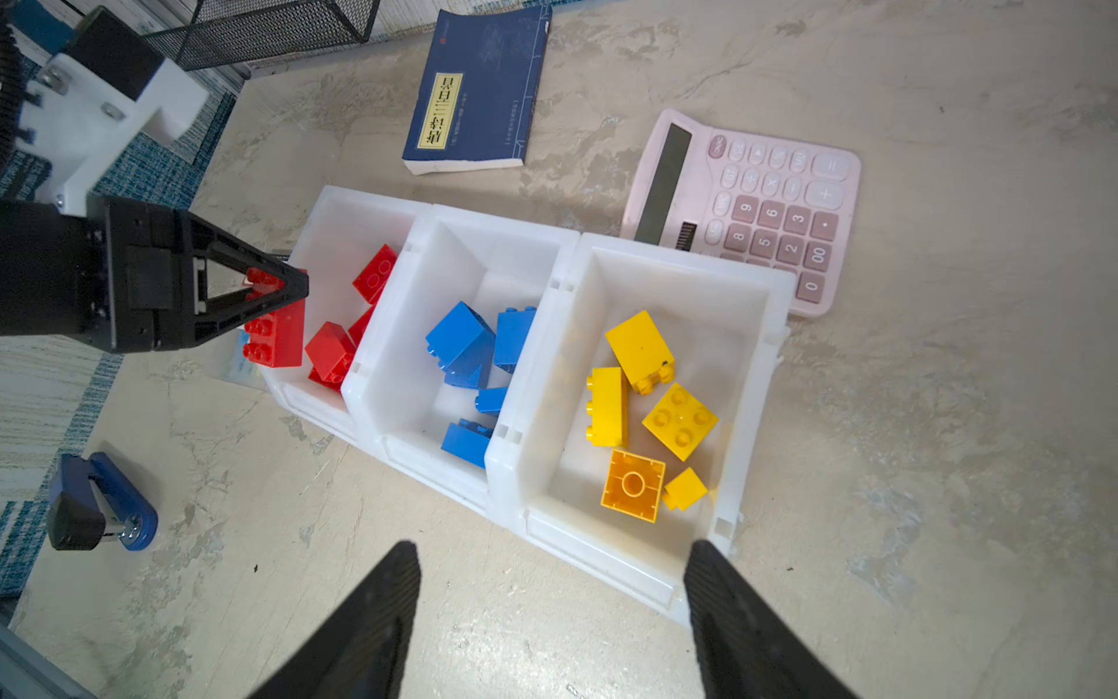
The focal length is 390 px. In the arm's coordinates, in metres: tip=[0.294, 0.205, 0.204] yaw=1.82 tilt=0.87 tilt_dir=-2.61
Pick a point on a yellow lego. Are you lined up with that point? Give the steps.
Yellow lego: at (646, 360)
Where the gripper would land if it went straight down: (638, 525)
Error right in the picture ~ 0.017 m
Error up in the picture ~ 0.095 m
Picture right, in the arm's axes = (cos(yaw), sin(yaw)) = (cos(1.82), sin(1.82)) = (-0.247, 0.969)
Picture up, in the arm's axes = (-sin(yaw), cos(yaw)) = (-0.969, -0.247)
Move = error right * picture right + error up * picture up = 0.017 * (-0.247, 0.969) + 0.095 * (-0.969, -0.247) = (-0.096, -0.007) m
Target = tip + move = (0.294, 0.205) + (-0.096, -0.007) = (0.198, 0.198) m
Length of the move = sqrt((-0.096)**2 + (-0.007)**2) = 0.096 m
Lined up (within 0.02 m)? 0.096 >= 0.02, so no
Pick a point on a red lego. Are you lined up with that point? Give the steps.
Red lego: at (332, 348)
Where the gripper would land if it went straight down: (638, 525)
Error right in the picture ~ -0.239 m
Error up in the picture ~ 0.130 m
Picture right, in the arm's axes = (cos(yaw), sin(yaw)) = (cos(1.82), sin(1.82)) = (-0.247, 0.969)
Picture up, in the arm's axes = (-sin(yaw), cos(yaw)) = (-0.969, -0.247)
Move = error right * picture right + error up * picture up = -0.239 * (-0.247, 0.969) + 0.130 * (-0.969, -0.247) = (-0.067, -0.264) m
Target = tip + move = (0.294, 0.205) + (-0.067, -0.264) = (0.227, -0.059) m
Length of the move = sqrt((-0.067)**2 + (-0.264)**2) = 0.272 m
Lined up (within 0.02 m)? 0.272 >= 0.02, so no
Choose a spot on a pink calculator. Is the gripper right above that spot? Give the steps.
Pink calculator: at (735, 195)
Where the gripper would land if it went straight down: (638, 525)
Error right in the picture ~ 0.089 m
Error up in the picture ~ 0.205 m
Picture right, in the arm's axes = (cos(yaw), sin(yaw)) = (cos(1.82), sin(1.82)) = (-0.247, 0.969)
Picture up, in the arm's axes = (-sin(yaw), cos(yaw)) = (-0.969, -0.247)
Move = error right * picture right + error up * picture up = 0.089 * (-0.247, 0.969) + 0.205 * (-0.969, -0.247) = (-0.221, 0.036) m
Target = tip + move = (0.294, 0.205) + (-0.221, 0.036) = (0.073, 0.241) m
Length of the move = sqrt((-0.221)**2 + 0.036**2) = 0.224 m
Lined up (within 0.02 m)? 0.224 >= 0.02, so no
